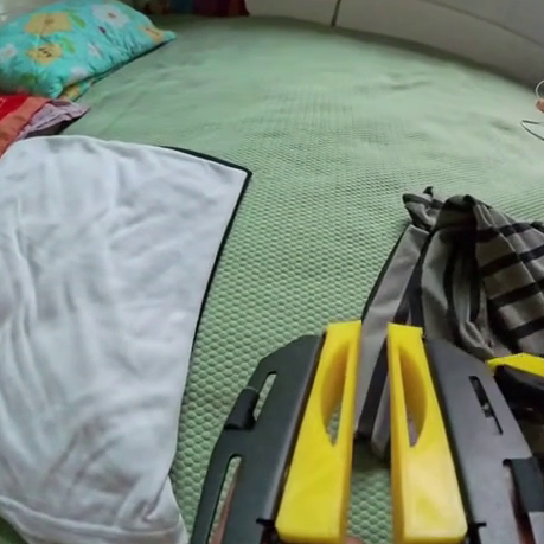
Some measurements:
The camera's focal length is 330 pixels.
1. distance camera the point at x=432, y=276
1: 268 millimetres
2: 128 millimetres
1
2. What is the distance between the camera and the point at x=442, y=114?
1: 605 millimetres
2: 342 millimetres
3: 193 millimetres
1
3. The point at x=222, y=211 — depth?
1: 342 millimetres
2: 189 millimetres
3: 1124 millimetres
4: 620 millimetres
1
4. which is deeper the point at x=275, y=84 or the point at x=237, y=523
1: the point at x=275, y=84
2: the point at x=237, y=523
1
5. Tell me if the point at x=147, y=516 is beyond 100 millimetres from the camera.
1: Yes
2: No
1
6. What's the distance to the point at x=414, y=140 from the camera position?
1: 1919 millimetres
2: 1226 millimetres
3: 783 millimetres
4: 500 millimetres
4
